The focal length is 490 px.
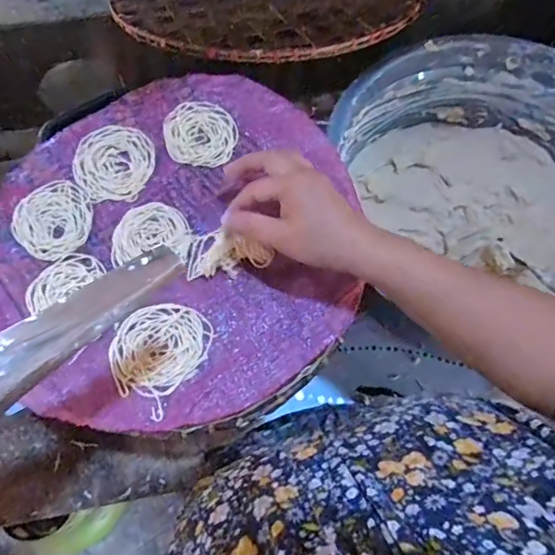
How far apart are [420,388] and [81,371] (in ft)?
1.36

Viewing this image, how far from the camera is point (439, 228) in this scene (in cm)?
65.4

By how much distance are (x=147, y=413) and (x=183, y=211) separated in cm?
18.6

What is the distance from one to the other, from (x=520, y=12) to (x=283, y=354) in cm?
71.0

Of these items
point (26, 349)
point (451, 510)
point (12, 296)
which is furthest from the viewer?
point (12, 296)

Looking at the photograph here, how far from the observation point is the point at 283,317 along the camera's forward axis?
1.421 feet

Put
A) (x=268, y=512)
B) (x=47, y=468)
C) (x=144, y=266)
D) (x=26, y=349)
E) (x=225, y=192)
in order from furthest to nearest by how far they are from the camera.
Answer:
(x=47, y=468) > (x=225, y=192) > (x=268, y=512) > (x=144, y=266) > (x=26, y=349)

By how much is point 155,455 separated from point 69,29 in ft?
1.92

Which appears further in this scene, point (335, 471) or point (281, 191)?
point (281, 191)

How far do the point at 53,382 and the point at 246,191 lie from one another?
8.77 inches

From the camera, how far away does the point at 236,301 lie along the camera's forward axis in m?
0.44

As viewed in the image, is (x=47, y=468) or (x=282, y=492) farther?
(x=47, y=468)

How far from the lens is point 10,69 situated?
64.9 cm

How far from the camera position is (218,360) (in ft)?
1.37

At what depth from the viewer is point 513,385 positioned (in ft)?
1.24

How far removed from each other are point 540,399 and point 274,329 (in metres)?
0.20

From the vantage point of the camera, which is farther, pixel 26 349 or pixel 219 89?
pixel 219 89

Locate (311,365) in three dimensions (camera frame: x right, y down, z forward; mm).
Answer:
(28, 73, 417)

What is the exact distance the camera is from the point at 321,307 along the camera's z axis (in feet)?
1.43

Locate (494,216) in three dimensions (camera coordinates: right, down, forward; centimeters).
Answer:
(28.7, -8.3, 67.1)

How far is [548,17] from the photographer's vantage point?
75.5 cm

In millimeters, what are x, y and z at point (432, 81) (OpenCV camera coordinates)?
(206, -265, 661)

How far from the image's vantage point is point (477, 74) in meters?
0.66
